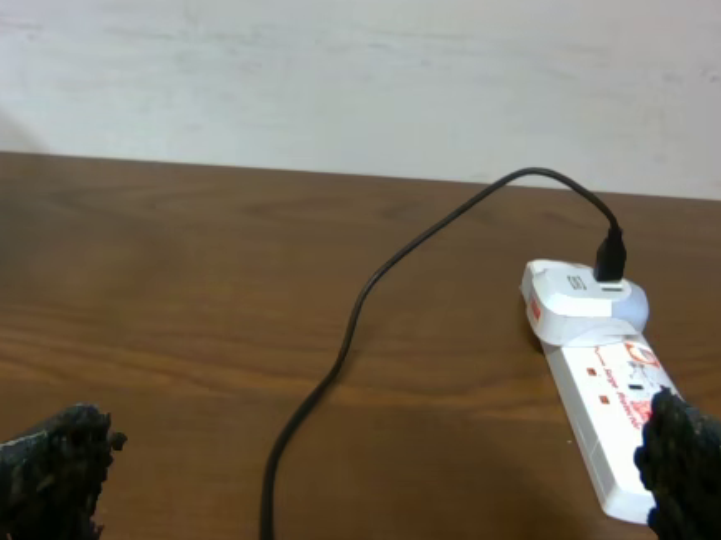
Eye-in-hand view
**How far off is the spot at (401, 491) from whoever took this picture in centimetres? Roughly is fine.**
28 cm

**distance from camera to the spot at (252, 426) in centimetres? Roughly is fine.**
31 cm

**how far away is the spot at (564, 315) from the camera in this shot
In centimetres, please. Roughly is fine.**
33 cm

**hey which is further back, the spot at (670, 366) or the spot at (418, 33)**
The spot at (418, 33)

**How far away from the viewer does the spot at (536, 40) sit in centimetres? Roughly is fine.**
53 cm

